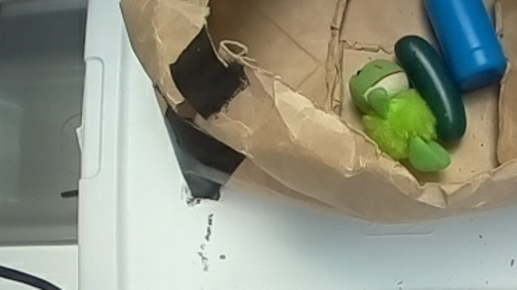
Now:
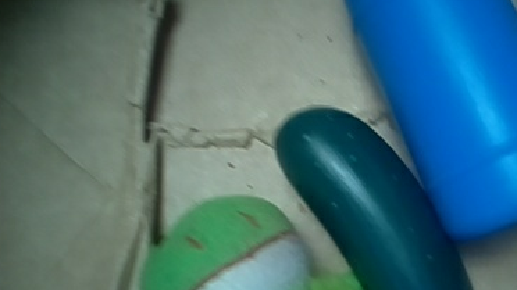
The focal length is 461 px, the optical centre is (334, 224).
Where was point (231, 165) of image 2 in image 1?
[370, 58]
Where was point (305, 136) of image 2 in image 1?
[408, 43]
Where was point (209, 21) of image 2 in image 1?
[364, 1]
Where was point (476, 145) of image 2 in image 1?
[468, 48]
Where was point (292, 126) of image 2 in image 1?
[402, 40]
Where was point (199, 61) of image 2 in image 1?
[359, 16]
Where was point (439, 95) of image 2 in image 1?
[457, 32]
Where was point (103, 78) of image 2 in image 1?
[319, 17]
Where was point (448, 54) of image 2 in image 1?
[461, 19]
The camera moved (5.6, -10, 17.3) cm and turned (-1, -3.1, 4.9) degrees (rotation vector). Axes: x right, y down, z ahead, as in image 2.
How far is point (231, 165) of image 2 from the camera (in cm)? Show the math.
Match in image 1: (370, 58)
Lens distortion: small
Corrected for the turn = (370, 58) rotated by (1, 3.1, -4.9) degrees = (381, 44)
Disparity in x = 381 − 231 = 150 px
Pixels from centre = 381 − 334 = 47 px
Depth = (focal length × move right − pixels from centre × move ahead) / disparity = (461 × 5.6 − 47 × 17.3) / 150 = (2581.6 − 813.1) / 150 = 1768.5 / 150 = 11.8 cm
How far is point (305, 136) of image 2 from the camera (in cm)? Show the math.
Match in image 1: (408, 43)
Lens distortion: small
Corrected for the turn = (408, 43) rotated by (1, 3.1, -4.9) degrees = (418, 25)
Disparity in x = 418 − 305 = 113 px
Pixels from centre = 418 − 334 = 84 px
Depth = (focal length × move right − pixels from centre × move ahead) / disparity = (461 × 5.6 − 84 × 17.3) / 113 = (2581.6 − 1453.2) / 113 = 1128.4 / 113 = 10.0 cm
